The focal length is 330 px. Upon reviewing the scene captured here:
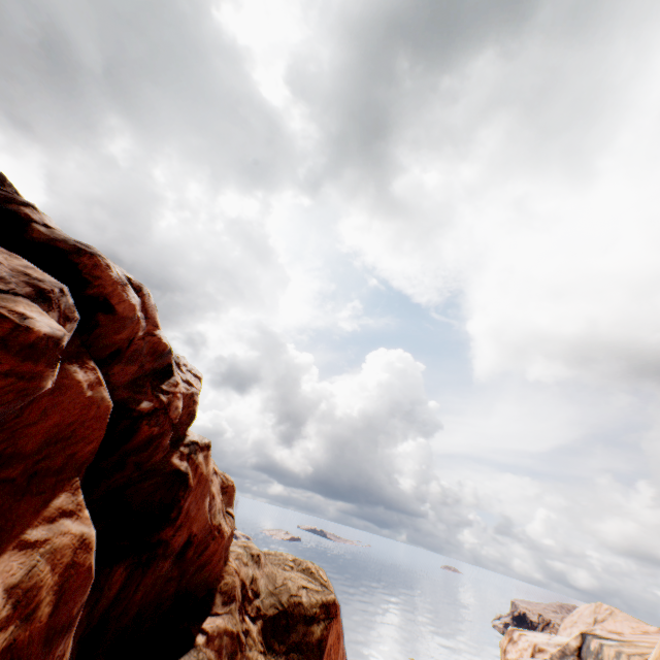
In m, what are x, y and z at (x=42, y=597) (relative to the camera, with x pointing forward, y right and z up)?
(5.52, -4.80, -4.48)

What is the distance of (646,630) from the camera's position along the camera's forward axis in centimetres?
2184

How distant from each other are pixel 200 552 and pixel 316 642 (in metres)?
7.48

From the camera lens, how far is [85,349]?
7395 millimetres

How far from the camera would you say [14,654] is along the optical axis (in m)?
4.90

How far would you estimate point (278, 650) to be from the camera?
586 inches

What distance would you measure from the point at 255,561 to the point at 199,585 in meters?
6.18

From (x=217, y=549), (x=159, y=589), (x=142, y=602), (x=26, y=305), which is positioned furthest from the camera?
(x=217, y=549)

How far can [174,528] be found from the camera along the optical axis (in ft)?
38.5

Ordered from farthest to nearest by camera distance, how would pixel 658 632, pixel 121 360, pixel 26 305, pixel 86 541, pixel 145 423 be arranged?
pixel 658 632
pixel 145 423
pixel 121 360
pixel 86 541
pixel 26 305

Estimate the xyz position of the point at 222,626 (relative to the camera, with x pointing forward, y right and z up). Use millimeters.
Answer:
(12555, -4100, -11280)

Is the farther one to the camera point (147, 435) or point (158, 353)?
point (158, 353)

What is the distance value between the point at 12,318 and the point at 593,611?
286 ft

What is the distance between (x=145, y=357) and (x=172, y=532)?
21.1 feet

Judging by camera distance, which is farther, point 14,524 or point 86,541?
point 86,541

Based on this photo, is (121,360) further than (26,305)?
Yes

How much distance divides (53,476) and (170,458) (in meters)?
5.07

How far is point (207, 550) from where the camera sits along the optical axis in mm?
13859

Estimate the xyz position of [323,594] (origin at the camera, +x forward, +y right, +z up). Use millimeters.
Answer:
(18062, -367, -14478)

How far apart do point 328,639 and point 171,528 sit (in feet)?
36.5

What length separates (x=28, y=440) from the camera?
239 inches

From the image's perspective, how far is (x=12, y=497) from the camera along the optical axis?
5918mm

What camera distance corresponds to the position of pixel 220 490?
18.5 meters
